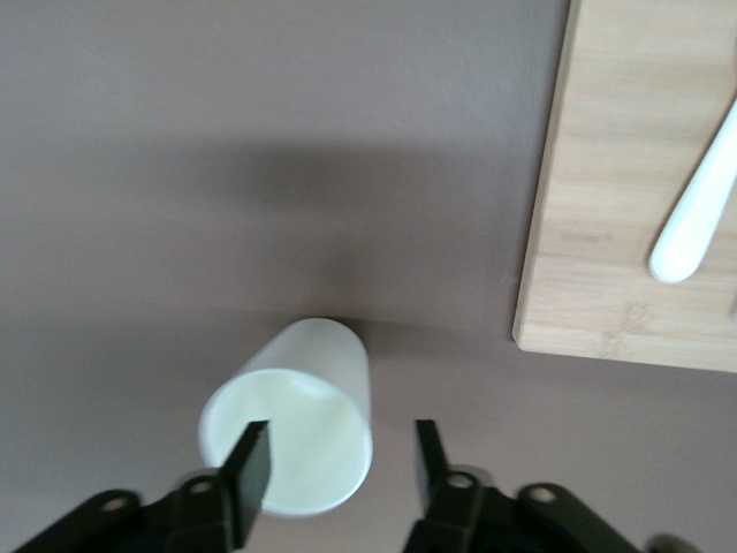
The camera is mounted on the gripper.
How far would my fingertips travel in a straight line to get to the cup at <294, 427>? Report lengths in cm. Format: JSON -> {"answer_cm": 8.7}
